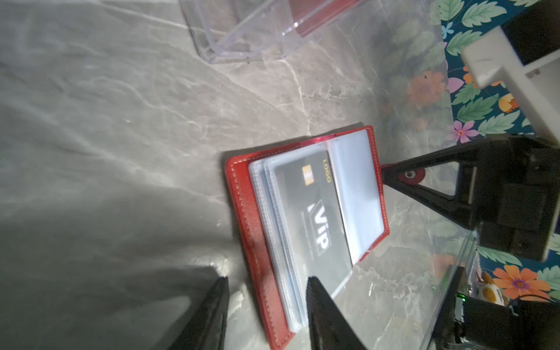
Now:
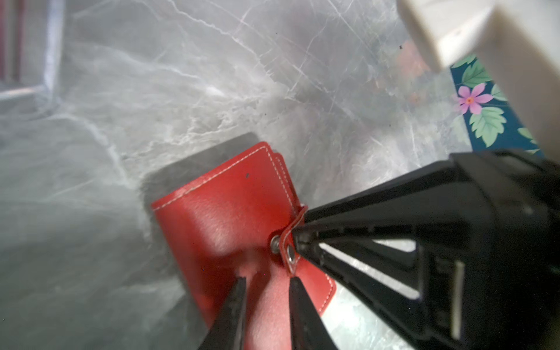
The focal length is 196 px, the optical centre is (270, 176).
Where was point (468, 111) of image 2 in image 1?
[459, 140]
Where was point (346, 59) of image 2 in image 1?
[397, 74]
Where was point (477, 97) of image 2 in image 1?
[467, 131]
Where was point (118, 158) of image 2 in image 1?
[301, 95]
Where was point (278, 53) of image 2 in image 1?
[367, 58]
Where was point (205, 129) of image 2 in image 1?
[334, 94]
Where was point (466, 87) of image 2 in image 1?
[460, 122]
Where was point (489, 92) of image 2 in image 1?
[476, 128]
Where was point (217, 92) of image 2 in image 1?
[340, 72]
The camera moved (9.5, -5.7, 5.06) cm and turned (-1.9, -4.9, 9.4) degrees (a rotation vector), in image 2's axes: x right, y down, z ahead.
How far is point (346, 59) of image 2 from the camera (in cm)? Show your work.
Same point in image 1: (397, 74)
Lens distortion: small, but non-square pixels can throw off triangulation
Depth: about 19.5 cm
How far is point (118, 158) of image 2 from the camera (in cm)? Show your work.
Same point in image 1: (301, 95)
Lens distortion: small
Without the rotation = (301, 95) rotated by (1.9, 4.9, -9.4) degrees = (304, 81)
Shift in x = 304 - 118 = 186 px
Pixels from centre = 304 - 270 = 34 px
Depth = (focal length * move right - pixels from centre * move ahead) / shift = (196 * 9.5 - 34 * 5.06) / 186 = (1862 - 172.04) / 186 = 1689.96 / 186 = 9.1 cm
